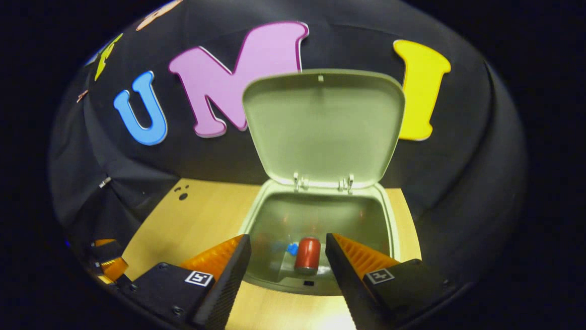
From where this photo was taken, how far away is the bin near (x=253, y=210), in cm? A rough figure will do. approximately 22 cm
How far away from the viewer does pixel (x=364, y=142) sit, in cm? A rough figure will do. approximately 19 cm
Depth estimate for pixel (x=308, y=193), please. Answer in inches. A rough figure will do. approximately 11 in
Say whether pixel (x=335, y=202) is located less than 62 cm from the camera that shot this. yes
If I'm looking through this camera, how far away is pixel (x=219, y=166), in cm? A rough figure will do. approximately 56 cm
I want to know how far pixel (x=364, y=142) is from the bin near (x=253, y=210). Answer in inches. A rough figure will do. approximately 7 in
